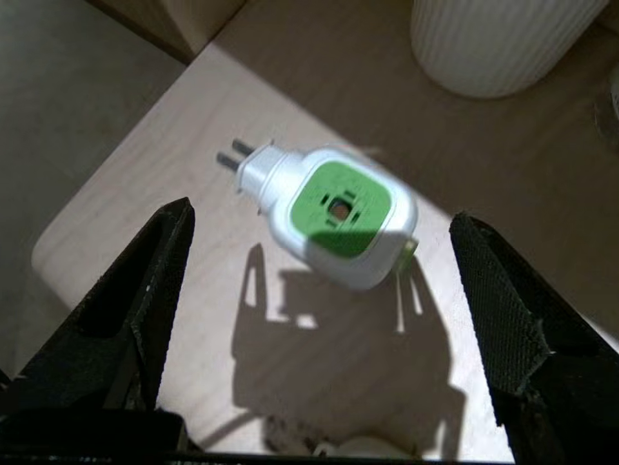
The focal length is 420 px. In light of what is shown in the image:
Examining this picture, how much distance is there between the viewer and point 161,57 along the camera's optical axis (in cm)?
121.9

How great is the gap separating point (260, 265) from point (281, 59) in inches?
5.63

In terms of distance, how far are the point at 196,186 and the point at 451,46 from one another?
0.179m

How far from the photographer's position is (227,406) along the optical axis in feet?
0.839

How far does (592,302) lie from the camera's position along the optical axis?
9.28 inches

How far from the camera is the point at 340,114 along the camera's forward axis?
0.894ft

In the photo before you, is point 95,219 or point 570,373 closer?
point 570,373

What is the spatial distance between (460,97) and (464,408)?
0.185 m

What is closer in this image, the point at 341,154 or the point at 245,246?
the point at 341,154

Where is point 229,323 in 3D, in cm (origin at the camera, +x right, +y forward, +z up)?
(-5.2, 26.5, -5.8)

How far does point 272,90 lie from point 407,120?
3.66 inches

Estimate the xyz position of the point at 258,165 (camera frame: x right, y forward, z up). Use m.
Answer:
(-0.023, 0.187, 0.030)

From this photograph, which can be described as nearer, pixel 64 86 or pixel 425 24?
pixel 425 24

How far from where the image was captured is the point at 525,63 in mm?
227

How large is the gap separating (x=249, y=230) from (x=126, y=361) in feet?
0.678

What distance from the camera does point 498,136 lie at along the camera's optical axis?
0.257 metres

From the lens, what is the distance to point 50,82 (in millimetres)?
1257

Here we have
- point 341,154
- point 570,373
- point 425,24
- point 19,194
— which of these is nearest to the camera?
point 570,373

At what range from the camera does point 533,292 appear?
0.089 metres

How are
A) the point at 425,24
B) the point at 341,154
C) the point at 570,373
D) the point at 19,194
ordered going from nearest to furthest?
the point at 570,373 < the point at 341,154 < the point at 425,24 < the point at 19,194

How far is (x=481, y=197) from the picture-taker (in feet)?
0.826

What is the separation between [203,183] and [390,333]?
0.156m

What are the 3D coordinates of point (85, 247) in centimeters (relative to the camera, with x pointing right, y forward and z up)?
(-15.9, 28.6, -1.1)
